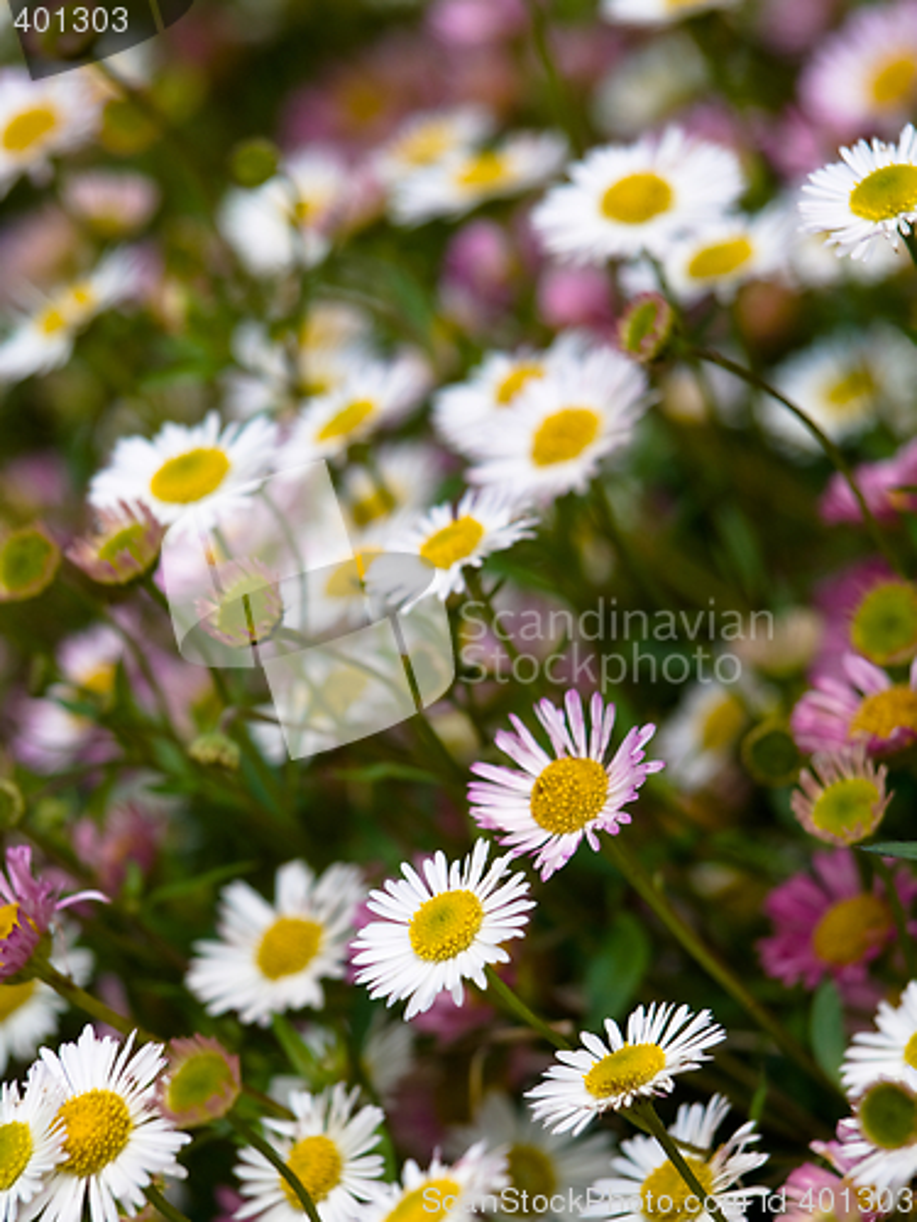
> Estimate the distance from the camera to the yellow pollen disc at (94, 1130). No need to be exact.
190 mm
> Give the depth of the green leaf at (617, 969) relative to the camera. No need to be exact.
229 mm
> Which is closer to the camera if you compare the spot at pixel (590, 741) and the spot at pixel (566, 932)?
the spot at pixel (590, 741)
> The spot at pixel (654, 1049) or the slender stalk at (710, 959), farther from camera?
the slender stalk at (710, 959)
> Given 80 mm, is the pink daisy flower at (561, 783) nearer the camera than that?
nope
> Estimate how far from the lens the spot at pixel (319, 524) is. No need to be exact.
253 mm
> How far is it from the slender stalk at (710, 959) over to the green leaf at (617, 969)? No need to be exact.
22 mm
